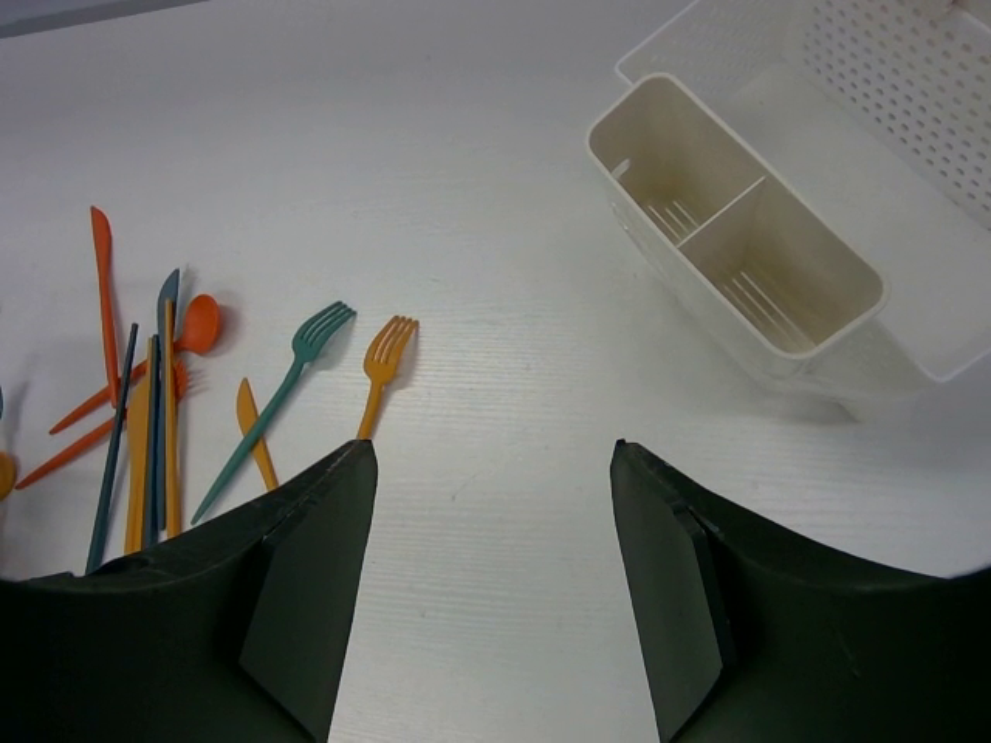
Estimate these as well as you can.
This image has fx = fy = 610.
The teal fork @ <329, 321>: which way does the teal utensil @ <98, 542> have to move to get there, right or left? Right
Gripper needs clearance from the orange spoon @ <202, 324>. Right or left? Right
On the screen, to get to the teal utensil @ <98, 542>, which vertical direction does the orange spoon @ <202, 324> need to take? Down
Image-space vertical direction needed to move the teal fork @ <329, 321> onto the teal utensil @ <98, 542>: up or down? Down
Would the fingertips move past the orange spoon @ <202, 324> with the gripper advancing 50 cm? Yes
